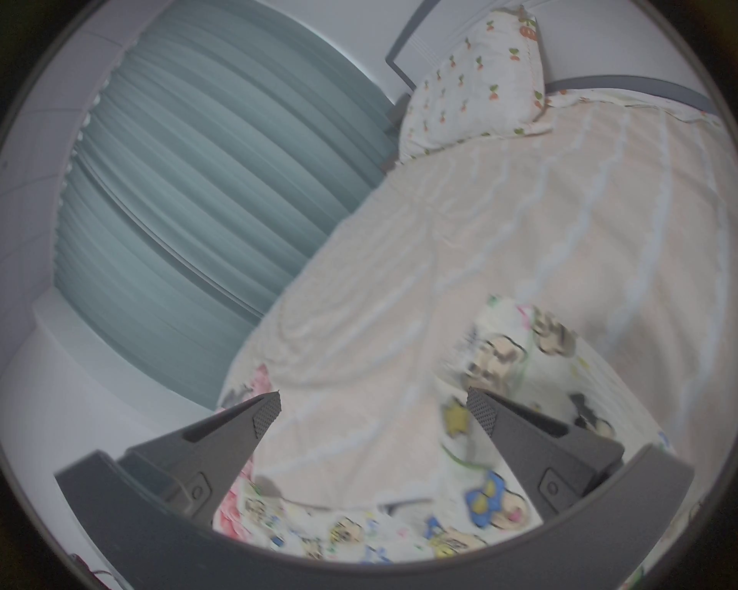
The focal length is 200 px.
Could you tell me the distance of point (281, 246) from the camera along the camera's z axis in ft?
3.94

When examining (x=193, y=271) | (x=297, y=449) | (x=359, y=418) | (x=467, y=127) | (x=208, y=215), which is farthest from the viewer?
(x=193, y=271)

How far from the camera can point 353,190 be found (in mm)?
1156

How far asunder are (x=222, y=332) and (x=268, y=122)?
1.51 meters

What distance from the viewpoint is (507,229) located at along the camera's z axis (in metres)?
0.19

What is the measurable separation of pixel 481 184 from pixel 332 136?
3.746 feet

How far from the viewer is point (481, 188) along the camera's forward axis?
0.883ft

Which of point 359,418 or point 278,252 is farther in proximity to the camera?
point 278,252

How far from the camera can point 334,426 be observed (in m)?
0.22

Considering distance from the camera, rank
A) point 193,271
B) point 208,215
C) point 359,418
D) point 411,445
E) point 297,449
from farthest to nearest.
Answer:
point 193,271
point 208,215
point 297,449
point 359,418
point 411,445

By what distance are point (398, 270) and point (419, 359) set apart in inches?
6.59

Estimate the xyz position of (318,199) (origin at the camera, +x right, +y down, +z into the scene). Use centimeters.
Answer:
(-30.8, -58.6, 112.6)

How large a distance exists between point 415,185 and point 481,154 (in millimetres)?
194

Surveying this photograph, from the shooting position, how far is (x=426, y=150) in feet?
1.94

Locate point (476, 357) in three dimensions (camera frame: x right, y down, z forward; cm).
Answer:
(8.9, 5.1, 14.8)

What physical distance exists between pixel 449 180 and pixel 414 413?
0.42 meters

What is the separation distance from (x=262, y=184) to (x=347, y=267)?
37.76 inches

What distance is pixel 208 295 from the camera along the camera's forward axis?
1.20 m

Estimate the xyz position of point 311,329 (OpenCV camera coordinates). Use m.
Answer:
(-0.130, 0.079, 0.446)

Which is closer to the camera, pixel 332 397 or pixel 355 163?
pixel 332 397

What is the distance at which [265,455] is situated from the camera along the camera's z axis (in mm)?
284

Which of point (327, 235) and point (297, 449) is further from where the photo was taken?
point (327, 235)

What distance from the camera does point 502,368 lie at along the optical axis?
127mm
